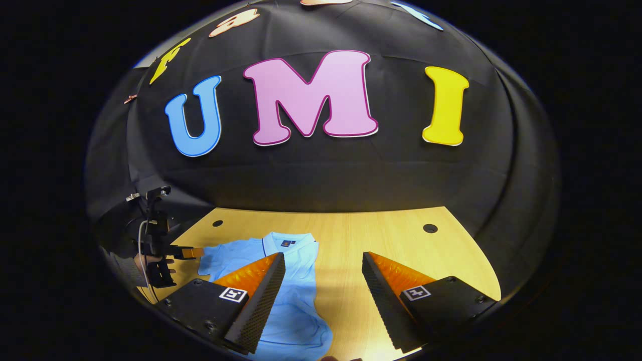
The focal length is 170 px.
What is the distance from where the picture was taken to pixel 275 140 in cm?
44.3

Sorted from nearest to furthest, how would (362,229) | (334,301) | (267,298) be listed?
(267,298) → (334,301) → (362,229)

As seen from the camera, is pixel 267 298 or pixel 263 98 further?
pixel 263 98

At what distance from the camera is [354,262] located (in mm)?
361

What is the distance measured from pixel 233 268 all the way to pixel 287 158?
1.343 feet

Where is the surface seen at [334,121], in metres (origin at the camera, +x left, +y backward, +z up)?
(-0.033, -0.405, 0.194)

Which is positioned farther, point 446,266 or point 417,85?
point 417,85

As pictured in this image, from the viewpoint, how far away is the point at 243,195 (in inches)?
23.65

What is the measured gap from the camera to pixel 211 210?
2.262 feet

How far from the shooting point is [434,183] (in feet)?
1.54

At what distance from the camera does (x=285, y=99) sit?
1.233 feet

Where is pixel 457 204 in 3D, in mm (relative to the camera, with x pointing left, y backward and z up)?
(-566, -492, -94)

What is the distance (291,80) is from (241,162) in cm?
34.0

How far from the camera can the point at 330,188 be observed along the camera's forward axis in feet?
1.76

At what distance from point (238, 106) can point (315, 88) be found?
23.7cm

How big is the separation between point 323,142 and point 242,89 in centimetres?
31.6

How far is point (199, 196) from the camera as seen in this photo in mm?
637

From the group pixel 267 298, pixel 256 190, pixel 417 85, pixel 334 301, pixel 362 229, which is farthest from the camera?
pixel 256 190

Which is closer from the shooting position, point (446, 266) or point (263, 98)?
point (446, 266)

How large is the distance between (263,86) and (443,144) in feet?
1.88

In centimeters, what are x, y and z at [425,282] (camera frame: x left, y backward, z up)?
(-6.8, -7.1, -7.4)

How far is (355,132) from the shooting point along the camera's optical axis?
416 millimetres

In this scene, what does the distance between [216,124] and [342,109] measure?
0.40 m
